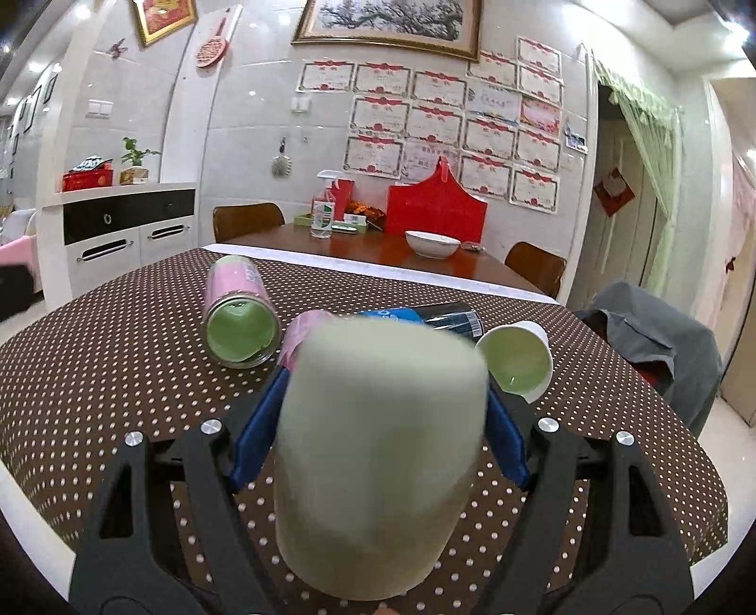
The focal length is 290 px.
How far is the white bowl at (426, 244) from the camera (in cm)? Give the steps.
Real size ≈ 14.7 cm
Opposite edges: (407, 240), (456, 250)
Size in pixels = √((456 - 407)² + (250 - 240)²) = 50 px
Distance = focal length × real size / size in pixels = 290 × 14.7 / 50 = 85.3 cm
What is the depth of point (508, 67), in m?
1.06
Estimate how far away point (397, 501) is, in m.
0.07
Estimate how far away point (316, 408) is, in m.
0.09
